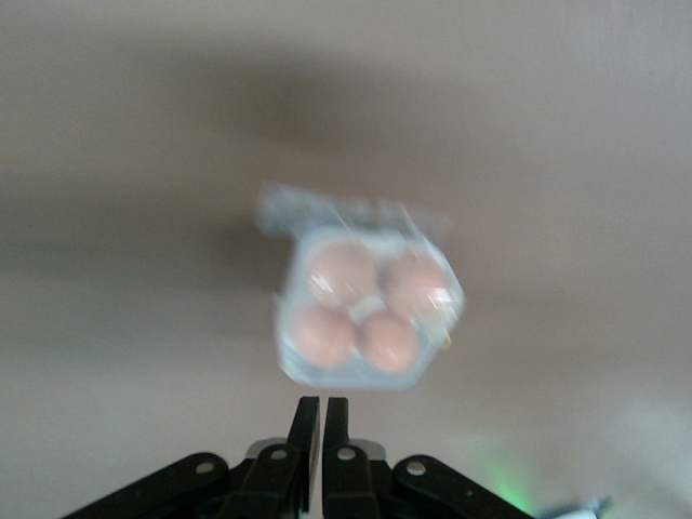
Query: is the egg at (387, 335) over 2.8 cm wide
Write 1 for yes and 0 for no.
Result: 1
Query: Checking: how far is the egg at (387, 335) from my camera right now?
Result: Roughly 28.7 cm
